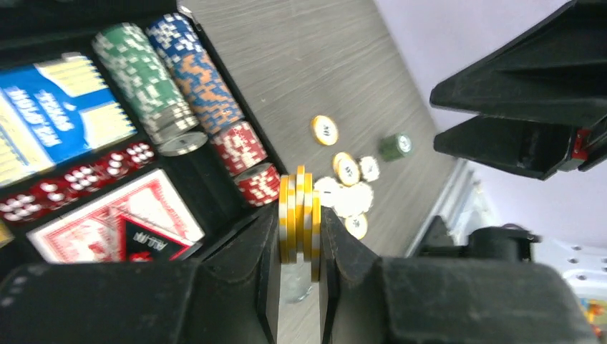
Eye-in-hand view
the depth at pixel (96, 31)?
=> 225 mm.
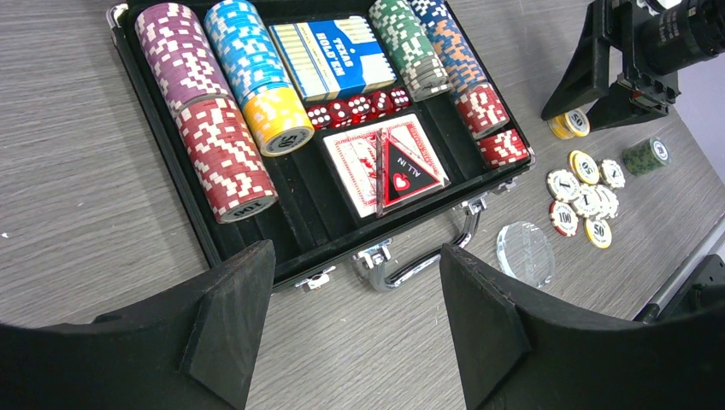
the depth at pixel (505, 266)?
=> 332 mm.
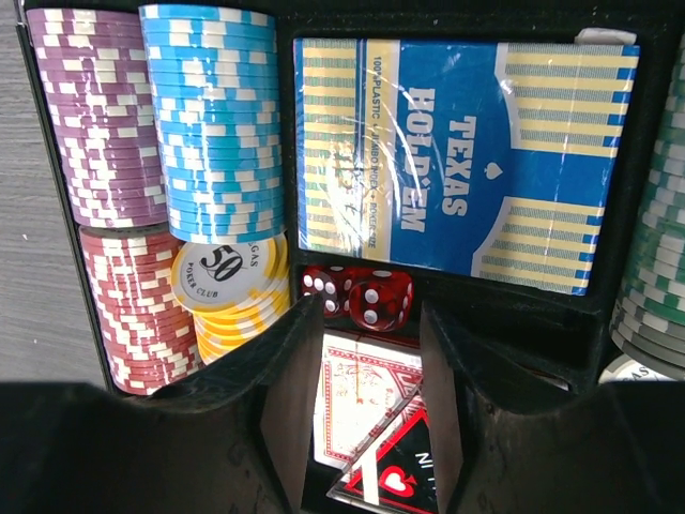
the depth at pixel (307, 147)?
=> 144 mm.
